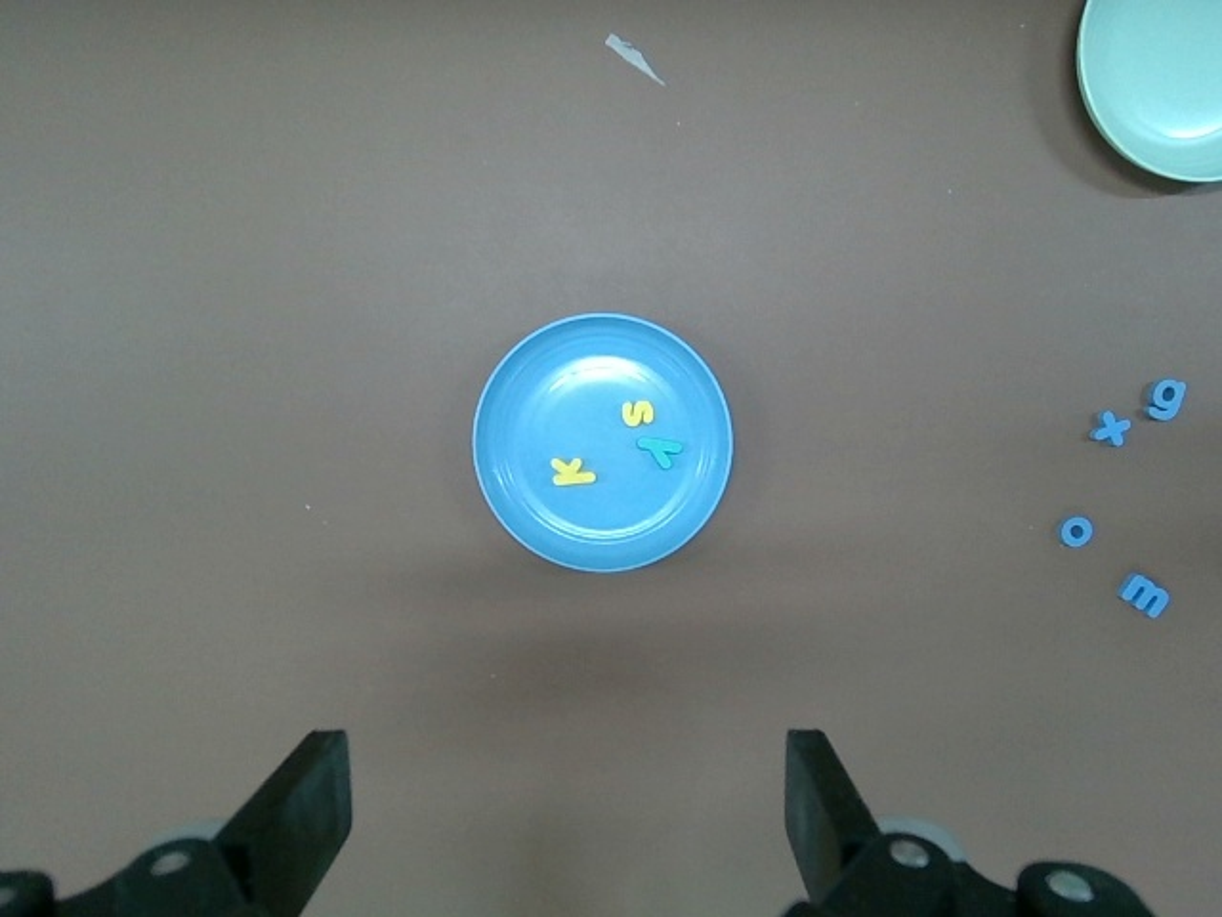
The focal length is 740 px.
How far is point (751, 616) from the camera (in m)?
0.61
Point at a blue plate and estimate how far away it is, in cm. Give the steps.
Location: (604, 438)
Opposite edges: (474, 443), (732, 443)
Size in pixels = 732 - 474 = 258 px
Physical size ≈ 19.7 cm
Depth = focal length × physical size / size in pixels = 740 × 19.7 / 258 = 56.5 cm
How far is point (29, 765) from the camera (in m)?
0.61
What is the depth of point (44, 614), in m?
0.60
